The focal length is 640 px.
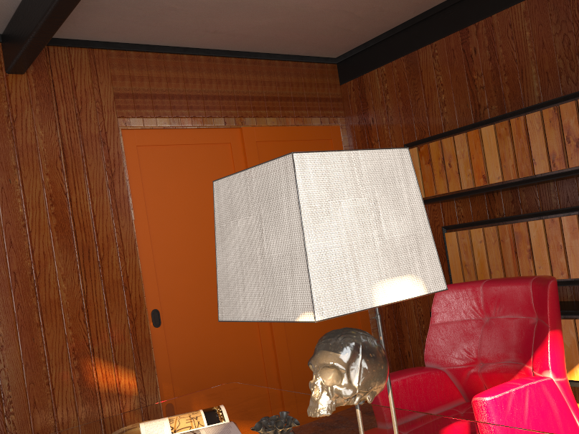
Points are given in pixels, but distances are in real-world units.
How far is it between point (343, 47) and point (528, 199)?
1.77 metres

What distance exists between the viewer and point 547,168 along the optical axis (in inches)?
125

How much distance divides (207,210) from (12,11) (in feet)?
5.18

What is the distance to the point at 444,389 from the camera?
2.56 metres

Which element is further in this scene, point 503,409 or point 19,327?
point 19,327

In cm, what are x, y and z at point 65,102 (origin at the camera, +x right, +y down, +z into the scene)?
(-126, -64, 363)

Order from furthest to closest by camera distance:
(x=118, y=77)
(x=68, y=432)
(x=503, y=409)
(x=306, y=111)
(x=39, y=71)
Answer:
(x=306, y=111) > (x=118, y=77) > (x=39, y=71) > (x=68, y=432) > (x=503, y=409)

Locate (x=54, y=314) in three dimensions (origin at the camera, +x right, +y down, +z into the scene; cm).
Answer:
(-127, 53, 344)

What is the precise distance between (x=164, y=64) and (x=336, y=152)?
317 cm

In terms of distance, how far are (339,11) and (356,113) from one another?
1008 mm

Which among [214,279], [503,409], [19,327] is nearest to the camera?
[503,409]

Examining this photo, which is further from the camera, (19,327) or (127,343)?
(127,343)

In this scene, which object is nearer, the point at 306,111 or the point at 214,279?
the point at 214,279

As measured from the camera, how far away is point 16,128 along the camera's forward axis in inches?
136

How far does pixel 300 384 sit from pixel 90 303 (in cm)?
157

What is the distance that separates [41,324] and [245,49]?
2186 mm

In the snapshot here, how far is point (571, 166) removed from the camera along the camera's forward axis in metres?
3.07

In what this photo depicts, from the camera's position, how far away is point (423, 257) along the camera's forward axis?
1157mm

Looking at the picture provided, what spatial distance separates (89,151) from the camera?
3669mm

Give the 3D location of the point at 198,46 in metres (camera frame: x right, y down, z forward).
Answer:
(-0.58, -1.09, 4.13)

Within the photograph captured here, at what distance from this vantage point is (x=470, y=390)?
2.62 m

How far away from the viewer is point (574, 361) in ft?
10.3

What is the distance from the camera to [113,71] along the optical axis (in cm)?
382
